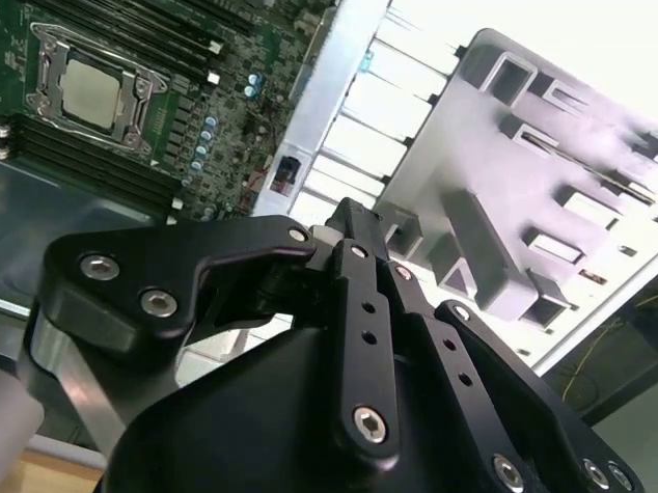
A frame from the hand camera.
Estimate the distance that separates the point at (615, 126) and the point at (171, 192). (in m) It comes to 0.380 meters.
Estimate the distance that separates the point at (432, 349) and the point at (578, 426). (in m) It comes to 0.037 meters.
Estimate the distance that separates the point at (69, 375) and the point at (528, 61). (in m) It comes to 0.314 meters.
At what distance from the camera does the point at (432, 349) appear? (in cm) Roughly 9.2 centimeters.
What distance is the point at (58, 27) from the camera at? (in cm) 29.6 centimeters from the camera.
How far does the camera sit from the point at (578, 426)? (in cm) 9.2 centimeters from the camera.
